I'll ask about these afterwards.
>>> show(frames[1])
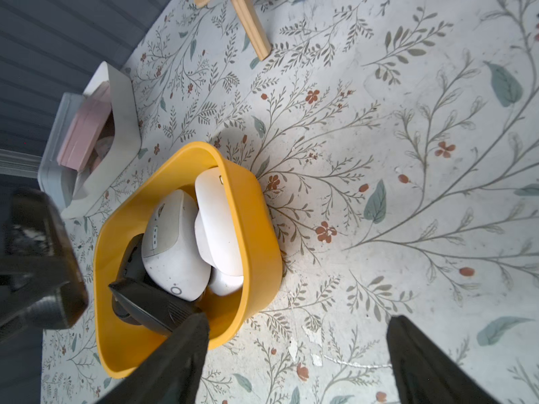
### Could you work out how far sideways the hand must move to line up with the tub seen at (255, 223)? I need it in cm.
Left by 3.9 centimetres

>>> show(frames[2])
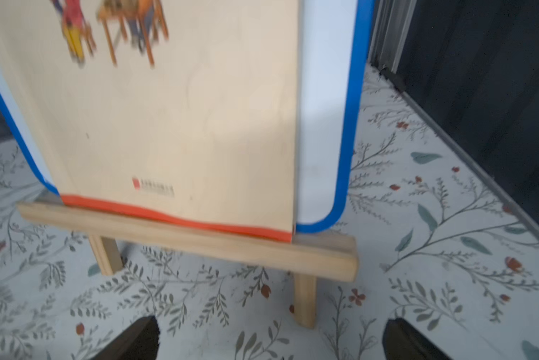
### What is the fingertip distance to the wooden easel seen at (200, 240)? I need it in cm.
About 6.7 centimetres

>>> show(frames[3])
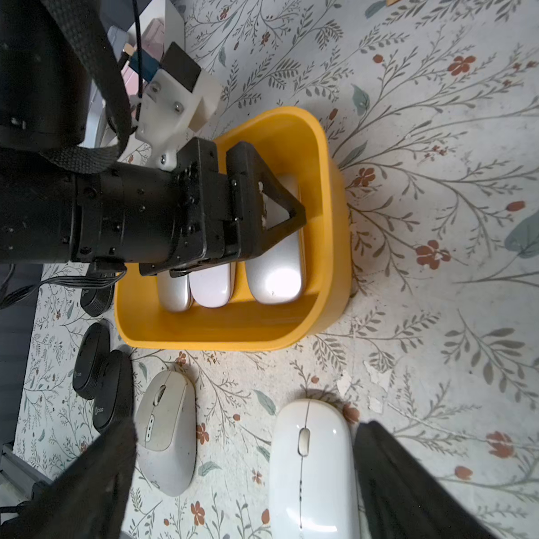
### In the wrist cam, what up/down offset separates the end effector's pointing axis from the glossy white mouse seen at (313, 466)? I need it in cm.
Down by 11.6 centimetres

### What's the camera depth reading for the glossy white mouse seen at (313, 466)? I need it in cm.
About 20.2 centimetres

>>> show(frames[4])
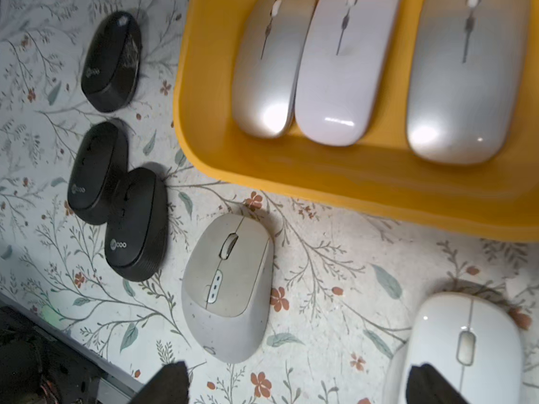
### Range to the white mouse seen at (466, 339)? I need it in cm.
About 17.5 centimetres

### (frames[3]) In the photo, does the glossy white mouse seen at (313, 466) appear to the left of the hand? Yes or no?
No

